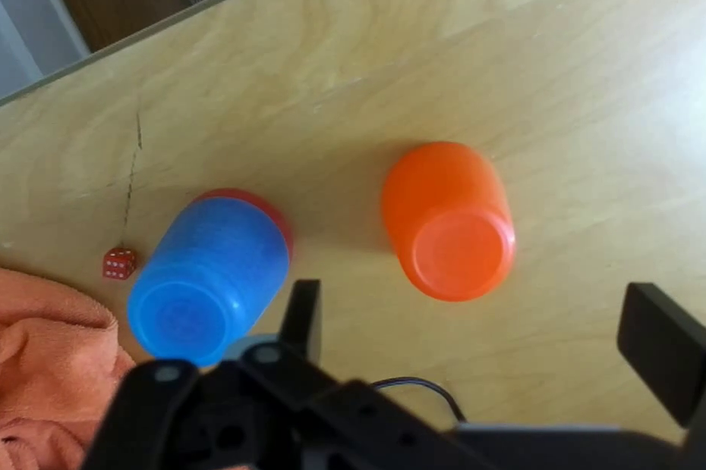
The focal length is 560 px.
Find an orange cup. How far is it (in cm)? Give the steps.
Location: (443, 196)
Opposite edges: (393, 243), (505, 198)
Apparent size = √((505 - 393)² + (243 - 198)²) = 121 px
Actual size ≈ 6.0 cm
Distance = focal length · actual size / apparent size = 560 · 6.0 / 121 = 27.8 cm
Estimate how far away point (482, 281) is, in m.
0.266
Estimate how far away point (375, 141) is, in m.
0.337
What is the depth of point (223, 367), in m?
0.118
